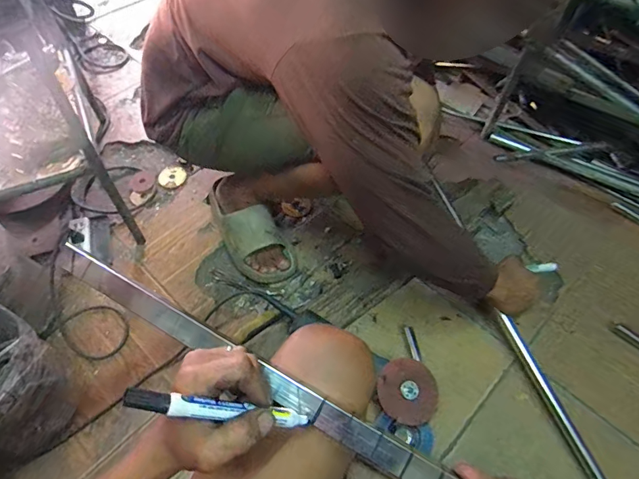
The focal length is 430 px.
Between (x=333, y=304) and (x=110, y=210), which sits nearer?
(x=333, y=304)

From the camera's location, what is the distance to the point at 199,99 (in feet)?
2.315

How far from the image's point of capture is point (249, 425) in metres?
0.314

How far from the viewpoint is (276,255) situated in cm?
90.0

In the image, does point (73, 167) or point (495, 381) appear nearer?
point (73, 167)

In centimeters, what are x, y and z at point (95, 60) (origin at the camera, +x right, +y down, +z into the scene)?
(-70.4, -56.2, 130.6)

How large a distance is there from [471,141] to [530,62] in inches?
8.87

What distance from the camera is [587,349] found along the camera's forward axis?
0.915m

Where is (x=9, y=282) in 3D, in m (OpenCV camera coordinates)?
(-0.510, 0.071, 0.671)

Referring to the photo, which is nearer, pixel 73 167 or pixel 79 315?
pixel 73 167

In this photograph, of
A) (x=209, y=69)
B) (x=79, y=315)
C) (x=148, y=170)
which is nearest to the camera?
(x=209, y=69)

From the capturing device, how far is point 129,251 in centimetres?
92.3

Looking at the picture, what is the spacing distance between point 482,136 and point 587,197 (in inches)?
11.33

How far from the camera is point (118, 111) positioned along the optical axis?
1.179 m

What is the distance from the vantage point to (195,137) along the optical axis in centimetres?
76.9

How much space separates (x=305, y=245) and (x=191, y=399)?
0.665 m

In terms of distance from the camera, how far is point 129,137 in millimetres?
1152

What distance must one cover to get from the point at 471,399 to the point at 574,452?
0.592ft

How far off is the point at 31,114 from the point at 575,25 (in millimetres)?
1349

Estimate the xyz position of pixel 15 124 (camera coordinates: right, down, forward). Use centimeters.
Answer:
(-56.9, -21.6, 76.4)

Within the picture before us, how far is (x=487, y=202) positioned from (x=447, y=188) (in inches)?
4.68

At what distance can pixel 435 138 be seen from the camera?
1.056m

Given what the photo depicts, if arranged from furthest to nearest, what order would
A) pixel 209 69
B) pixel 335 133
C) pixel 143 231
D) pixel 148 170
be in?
pixel 148 170, pixel 143 231, pixel 209 69, pixel 335 133
